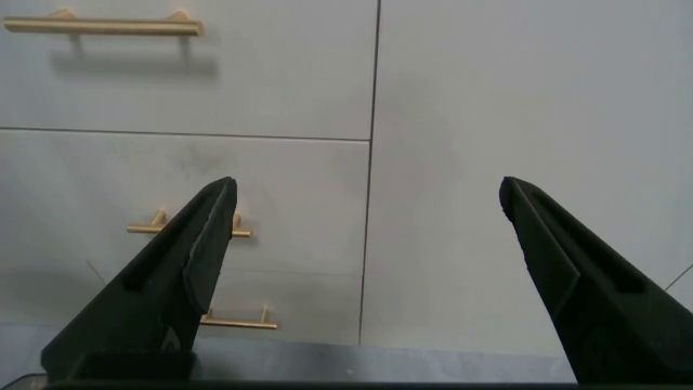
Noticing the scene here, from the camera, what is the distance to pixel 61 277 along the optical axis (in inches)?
20.23

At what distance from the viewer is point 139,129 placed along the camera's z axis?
321 mm

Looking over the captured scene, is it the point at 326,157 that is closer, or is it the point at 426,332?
the point at 326,157

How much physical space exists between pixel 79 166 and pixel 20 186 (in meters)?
0.09

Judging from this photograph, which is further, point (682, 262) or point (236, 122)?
point (682, 262)

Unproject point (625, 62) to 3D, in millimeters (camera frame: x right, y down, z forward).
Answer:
(205, -97, 256)

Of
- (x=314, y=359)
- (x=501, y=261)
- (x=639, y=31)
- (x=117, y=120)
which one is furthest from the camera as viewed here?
(x=314, y=359)

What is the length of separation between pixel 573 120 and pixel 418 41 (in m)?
0.15

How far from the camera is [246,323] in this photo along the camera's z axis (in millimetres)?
542

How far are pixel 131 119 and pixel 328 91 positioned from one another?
0.592ft

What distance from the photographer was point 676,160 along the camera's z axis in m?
0.32

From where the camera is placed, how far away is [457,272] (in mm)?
460

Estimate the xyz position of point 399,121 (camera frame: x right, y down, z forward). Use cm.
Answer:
(4.6, -6.2, 30.3)

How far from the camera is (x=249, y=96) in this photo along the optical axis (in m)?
0.29

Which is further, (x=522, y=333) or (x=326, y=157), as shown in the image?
(x=522, y=333)

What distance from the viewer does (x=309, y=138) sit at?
1.046 ft

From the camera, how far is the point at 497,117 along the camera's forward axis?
29.6 cm

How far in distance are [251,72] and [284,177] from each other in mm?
110

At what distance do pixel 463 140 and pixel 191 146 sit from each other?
25.1 cm

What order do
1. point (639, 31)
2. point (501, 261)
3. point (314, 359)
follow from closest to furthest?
point (639, 31) < point (501, 261) < point (314, 359)

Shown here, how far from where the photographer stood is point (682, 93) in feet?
0.90

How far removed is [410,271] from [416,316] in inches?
4.97

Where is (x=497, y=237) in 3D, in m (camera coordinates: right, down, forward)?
(0.177, 0.050, 0.409)
